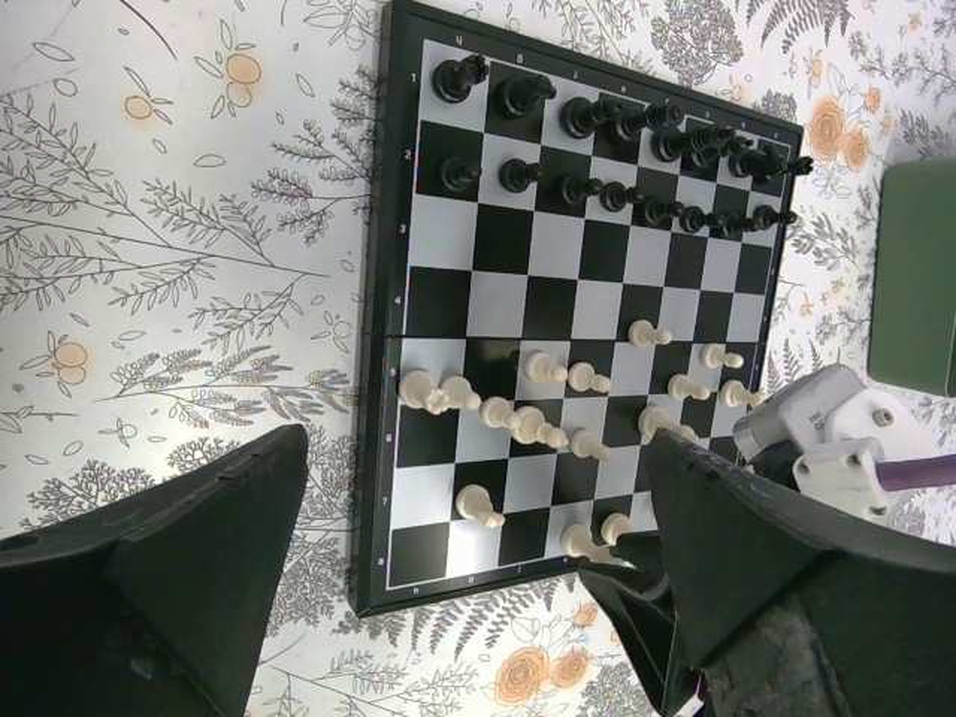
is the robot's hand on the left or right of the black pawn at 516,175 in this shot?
left
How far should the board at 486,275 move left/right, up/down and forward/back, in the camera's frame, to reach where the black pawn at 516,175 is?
0.014 m to the right / 0.046 m up / 0.008 m back
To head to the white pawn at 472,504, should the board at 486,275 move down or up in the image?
down
